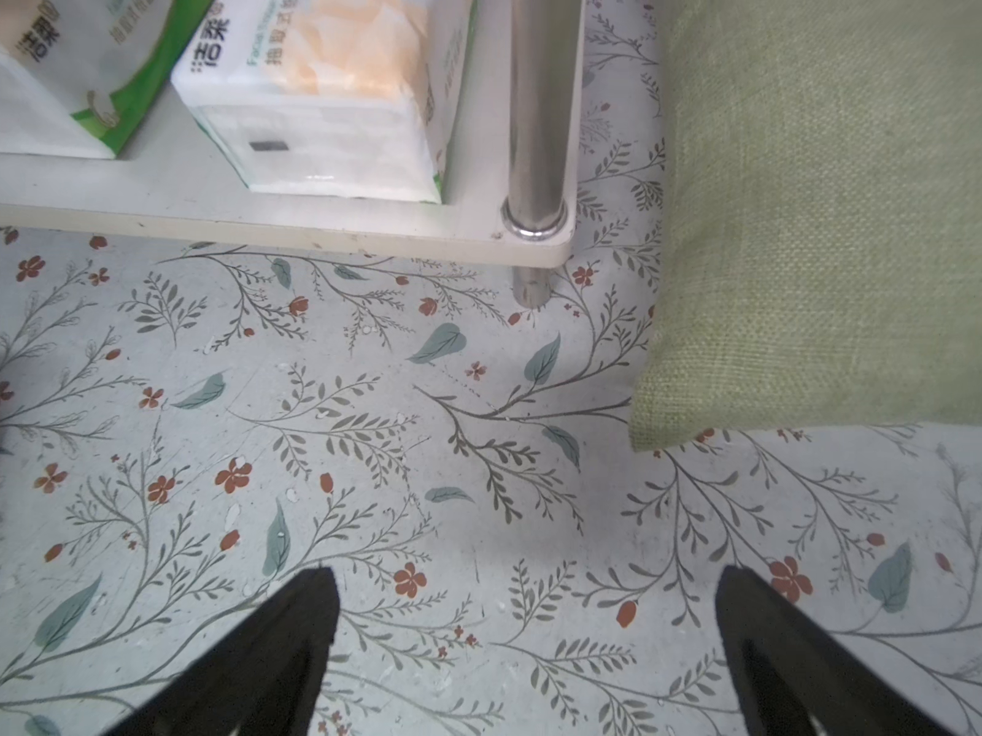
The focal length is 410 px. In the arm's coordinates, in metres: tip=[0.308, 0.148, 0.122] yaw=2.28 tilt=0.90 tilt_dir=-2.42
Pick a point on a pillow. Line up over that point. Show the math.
Pillow: at (867, 222)
Where the gripper would land: (532, 582)
Gap right in the image ≈ 0.115 m
Gap up in the image ≈ 0.104 m
Image right, in the arm's axes = (cos(yaw), sin(yaw)) = (cos(2.28), sin(2.28)) = (-0.651, 0.759)
Image up, in the arm's axes = (-sin(yaw), cos(yaw)) = (-0.759, -0.651)
Move = gap right × image right + gap up × image up = 0.115 × (-0.651, 0.759) + 0.104 × (-0.759, -0.651) = (-0.154, 0.020) m
Goal = tip + move = (0.308, 0.148) + (-0.154, 0.020) = (0.154, 0.168) m
Distance to move = √((-0.154)² + 0.020²) = 0.155 m
Lined up before the move (within 0.02 m)? 0.155 ≥ 0.02, so no
